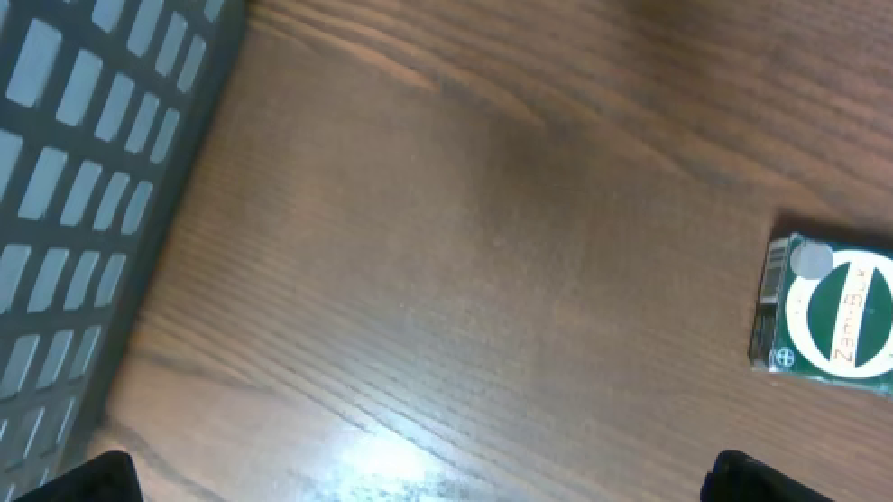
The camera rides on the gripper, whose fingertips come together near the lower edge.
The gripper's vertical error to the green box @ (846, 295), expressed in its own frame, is 5 centimetres down.
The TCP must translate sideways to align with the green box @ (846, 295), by 19 centimetres right.
